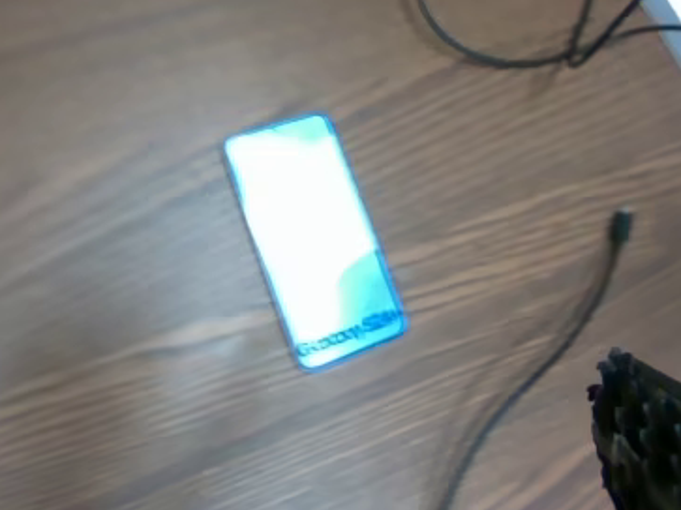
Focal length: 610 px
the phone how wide about 7.6 cm
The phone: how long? about 15.8 cm
